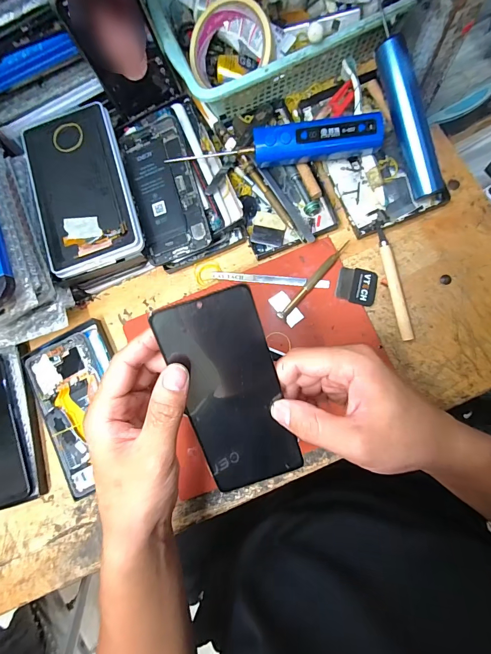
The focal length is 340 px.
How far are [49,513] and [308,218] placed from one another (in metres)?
0.435

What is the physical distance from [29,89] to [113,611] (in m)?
0.494

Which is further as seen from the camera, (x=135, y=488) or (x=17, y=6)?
(x=17, y=6)

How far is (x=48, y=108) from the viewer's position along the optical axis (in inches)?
14.64

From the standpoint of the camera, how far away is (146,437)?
219mm

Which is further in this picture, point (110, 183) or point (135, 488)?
point (110, 183)

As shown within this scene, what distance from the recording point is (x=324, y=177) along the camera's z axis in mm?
383

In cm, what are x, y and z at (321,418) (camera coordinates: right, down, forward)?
(5.0, 6.1, 22.6)

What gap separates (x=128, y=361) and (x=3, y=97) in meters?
0.344

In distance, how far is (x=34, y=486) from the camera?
14.54 inches

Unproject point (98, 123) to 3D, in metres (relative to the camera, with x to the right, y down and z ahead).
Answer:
(-0.160, -0.222, 0.371)

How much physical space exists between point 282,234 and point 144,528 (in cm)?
30.7

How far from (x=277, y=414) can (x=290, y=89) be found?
36.2 cm

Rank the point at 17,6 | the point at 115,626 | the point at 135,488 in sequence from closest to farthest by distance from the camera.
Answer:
the point at 135,488, the point at 115,626, the point at 17,6

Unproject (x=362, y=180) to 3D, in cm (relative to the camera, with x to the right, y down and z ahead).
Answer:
(13.2, -16.5, 38.3)

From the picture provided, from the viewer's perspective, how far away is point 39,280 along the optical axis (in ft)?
1.104

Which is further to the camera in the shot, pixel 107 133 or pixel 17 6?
pixel 107 133

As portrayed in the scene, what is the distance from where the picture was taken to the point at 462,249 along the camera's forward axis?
0.363 metres

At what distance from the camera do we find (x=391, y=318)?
1.185ft

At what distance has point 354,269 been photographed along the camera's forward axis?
1.218 feet

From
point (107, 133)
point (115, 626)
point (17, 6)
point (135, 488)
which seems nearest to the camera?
point (135, 488)

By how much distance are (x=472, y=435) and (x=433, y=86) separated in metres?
0.337

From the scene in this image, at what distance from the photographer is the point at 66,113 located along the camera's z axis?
1.243ft
